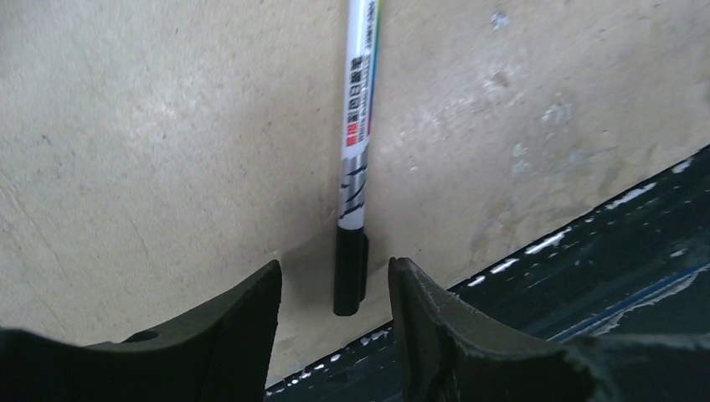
### Tell me the distance from the camera to the spot at [316, 327]. I need it in cm. Tell me briefly.
Around 16.9cm.

### Please tell me the depth of the spot at [534, 146] as seen from the camera. I need it in cm. Tell me briefly.
About 14.9cm.

### Say the depth of the spot at [357, 372]. I need it in cm. Tell me briefly.
Maybe 18.2cm.

### Need depth of the spot at [61, 284] from the camera. I need it in cm. Tell me briefly.
Approximately 14.3cm.

### Where along the depth axis is the spot at [283, 122], counting from the camera in cm? Answer in a sentence.
The spot at [283, 122] sits about 13.1cm away.

